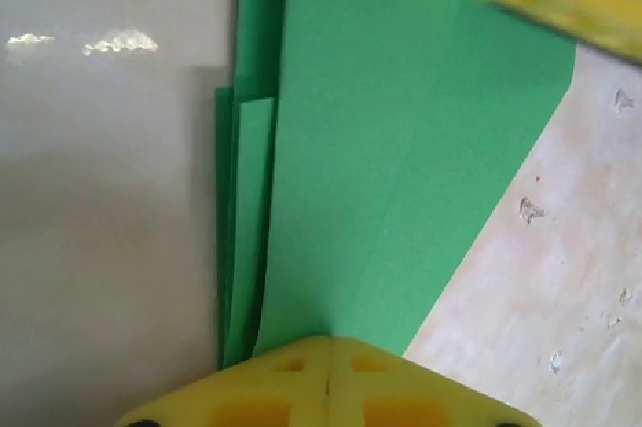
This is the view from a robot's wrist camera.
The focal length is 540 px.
The gap from the gripper tips to the green paper @ (256, 114) is around 4.7 cm.
